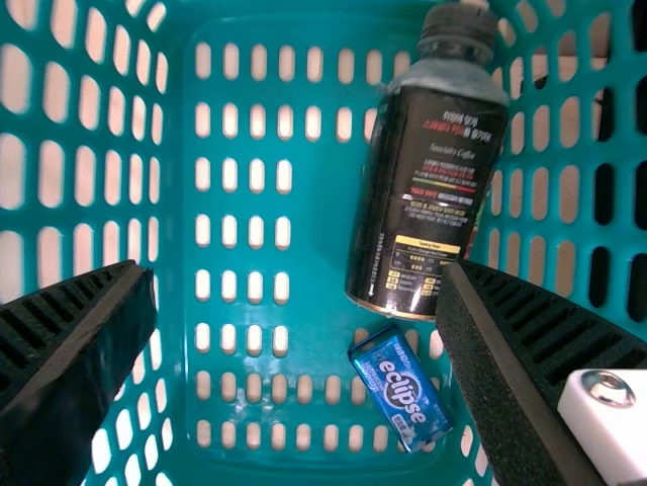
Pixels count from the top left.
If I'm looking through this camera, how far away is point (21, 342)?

7.8 cm

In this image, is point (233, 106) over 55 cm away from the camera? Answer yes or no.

No

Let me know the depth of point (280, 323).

27.3 cm

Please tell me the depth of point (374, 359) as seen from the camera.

25.5 cm

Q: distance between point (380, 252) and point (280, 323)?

10.4 cm

